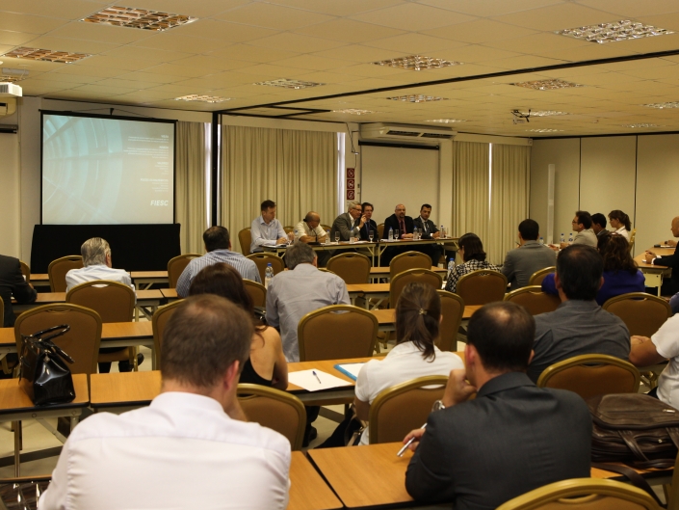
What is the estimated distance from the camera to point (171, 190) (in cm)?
1180

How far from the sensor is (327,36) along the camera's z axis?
6057mm

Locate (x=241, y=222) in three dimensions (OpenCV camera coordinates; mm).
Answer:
(-1776, -593, 13037)

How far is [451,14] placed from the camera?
207 inches

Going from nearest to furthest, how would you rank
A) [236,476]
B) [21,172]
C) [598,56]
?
[236,476] → [598,56] → [21,172]

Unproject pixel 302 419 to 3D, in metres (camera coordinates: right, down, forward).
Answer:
(-0.13, 0.58, 2.51)

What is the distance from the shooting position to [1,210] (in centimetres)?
1066

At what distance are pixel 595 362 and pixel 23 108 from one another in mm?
9851

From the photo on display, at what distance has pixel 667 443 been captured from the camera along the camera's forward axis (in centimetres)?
236

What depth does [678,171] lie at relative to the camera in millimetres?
14613

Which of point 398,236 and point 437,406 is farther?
point 398,236

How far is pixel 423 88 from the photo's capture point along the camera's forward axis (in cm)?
899

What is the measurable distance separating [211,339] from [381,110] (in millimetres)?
10440

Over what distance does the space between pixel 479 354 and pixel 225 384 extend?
843 millimetres

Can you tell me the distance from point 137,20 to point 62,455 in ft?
15.9

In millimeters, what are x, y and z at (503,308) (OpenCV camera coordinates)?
(497, 161, 2172)

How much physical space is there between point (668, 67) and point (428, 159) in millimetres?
8455

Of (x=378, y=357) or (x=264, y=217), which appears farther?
(x=264, y=217)

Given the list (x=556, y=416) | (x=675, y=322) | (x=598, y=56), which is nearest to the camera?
(x=556, y=416)

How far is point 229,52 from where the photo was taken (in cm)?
689

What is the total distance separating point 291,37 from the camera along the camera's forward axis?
242 inches

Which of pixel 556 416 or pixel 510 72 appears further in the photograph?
pixel 510 72

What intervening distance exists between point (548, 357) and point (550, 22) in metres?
3.18
